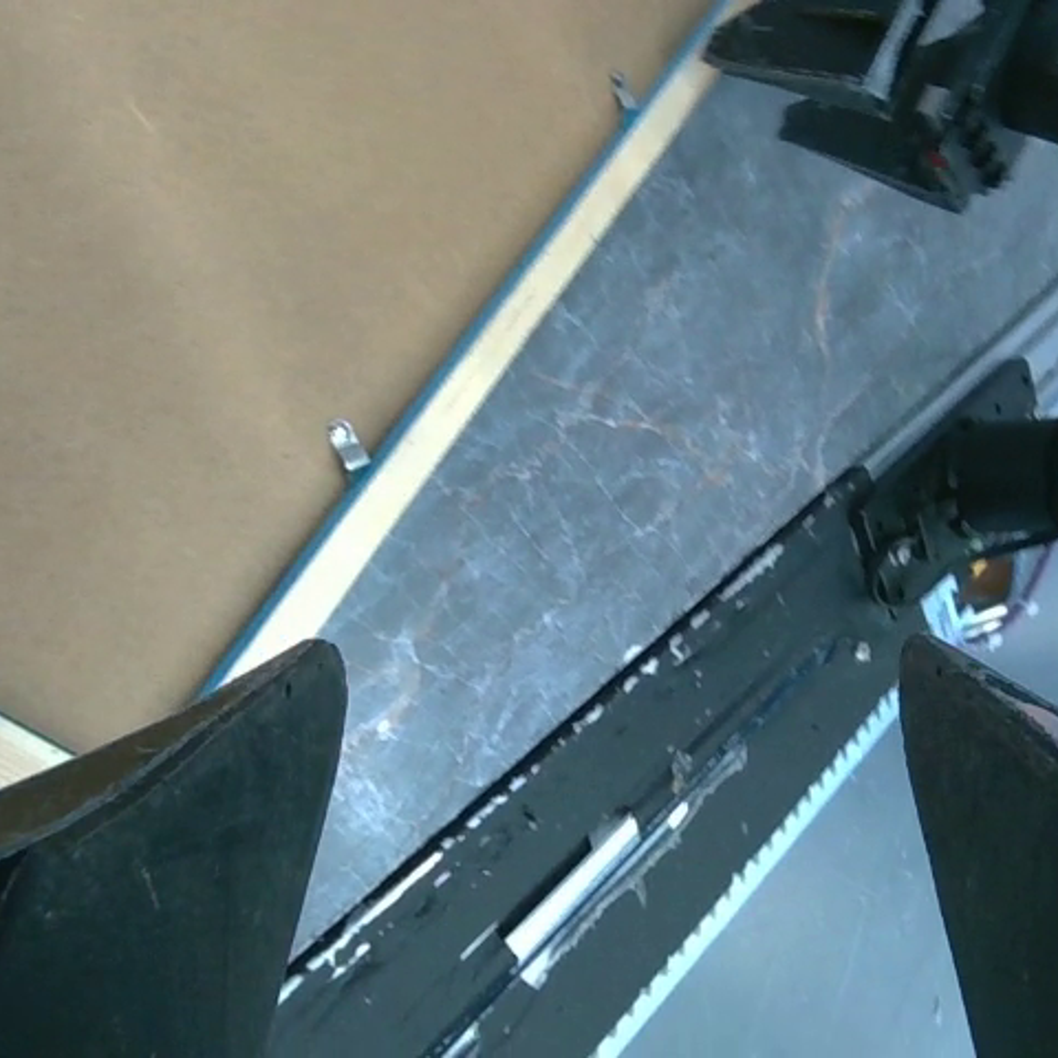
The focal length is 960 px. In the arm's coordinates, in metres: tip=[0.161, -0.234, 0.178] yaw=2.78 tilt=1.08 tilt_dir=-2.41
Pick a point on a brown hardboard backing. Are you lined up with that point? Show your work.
Brown hardboard backing: at (98, 236)
Going straight down, the gripper lands at: (241, 607)
Offset right in the picture ≈ -0.039 m
Offset up in the picture ≈ 0.100 m
Picture right, in the arm's axes = (cos(yaw), sin(yaw)) = (cos(2.78), sin(2.78)) = (-0.935, 0.354)
Picture up, in the arm's axes = (-sin(yaw), cos(yaw)) = (-0.354, -0.935)
Move = offset right · picture right + offset up · picture up = -0.039 · (-0.935, 0.354) + 0.100 · (-0.354, -0.935) = (0.001, -0.107) m
Goal = tip + move = (0.161, -0.234) + (0.001, -0.107) = (0.162, -0.341) m
Distance to move = √(0.001² + (-0.107)²) = 0.107 m
Lined up (within 0.02 m)? 0.107 ≥ 0.02, so no
